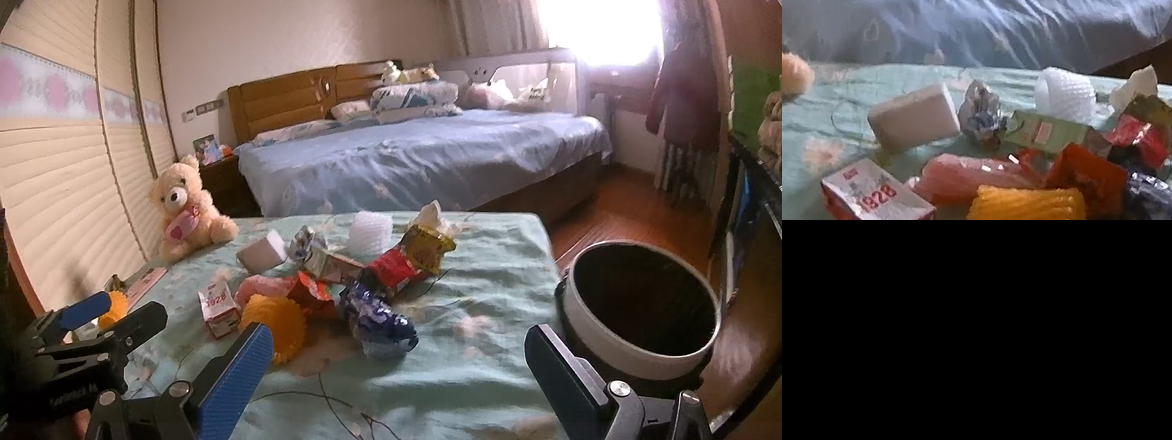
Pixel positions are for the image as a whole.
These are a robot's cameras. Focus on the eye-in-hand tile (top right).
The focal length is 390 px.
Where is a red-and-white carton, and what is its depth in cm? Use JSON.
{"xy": [878, 210], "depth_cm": 27.0}
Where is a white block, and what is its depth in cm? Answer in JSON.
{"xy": [912, 116], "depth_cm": 35.6}
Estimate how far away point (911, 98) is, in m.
0.357
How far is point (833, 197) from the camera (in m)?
0.278
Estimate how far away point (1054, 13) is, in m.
0.840
